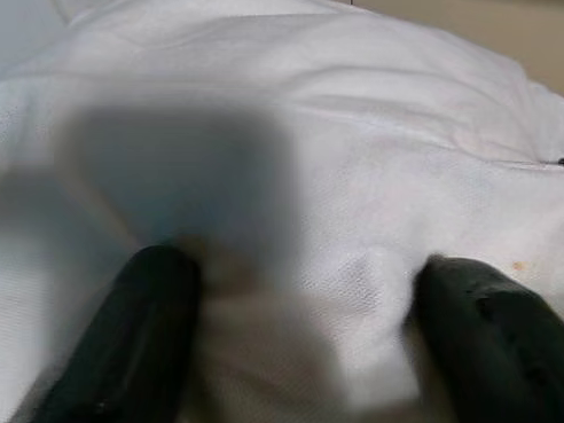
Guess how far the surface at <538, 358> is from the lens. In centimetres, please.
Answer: 6.6 centimetres.
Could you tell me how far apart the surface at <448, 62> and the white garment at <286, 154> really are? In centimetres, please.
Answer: 8.3 centimetres.
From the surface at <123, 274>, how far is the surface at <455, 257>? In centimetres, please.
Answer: 7.0 centimetres.
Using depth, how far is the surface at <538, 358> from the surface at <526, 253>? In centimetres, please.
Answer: 5.0 centimetres.
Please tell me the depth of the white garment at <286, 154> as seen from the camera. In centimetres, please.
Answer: 9.1 centimetres.
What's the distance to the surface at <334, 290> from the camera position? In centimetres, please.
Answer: 8.4 centimetres.
